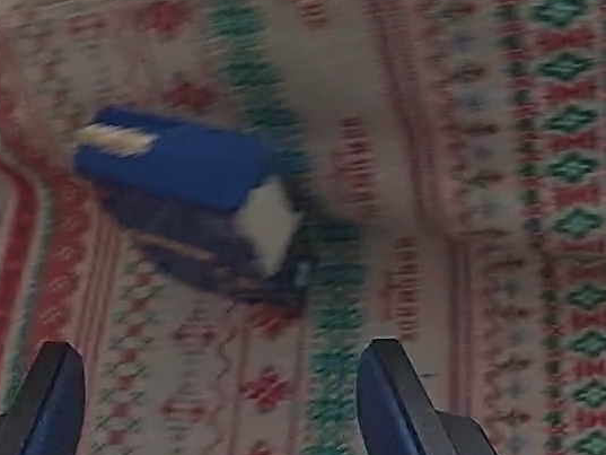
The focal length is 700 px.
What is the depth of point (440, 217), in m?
0.207
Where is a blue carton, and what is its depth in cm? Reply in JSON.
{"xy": [189, 206], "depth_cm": 18.8}
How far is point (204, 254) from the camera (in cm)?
22.0
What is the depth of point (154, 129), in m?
0.194
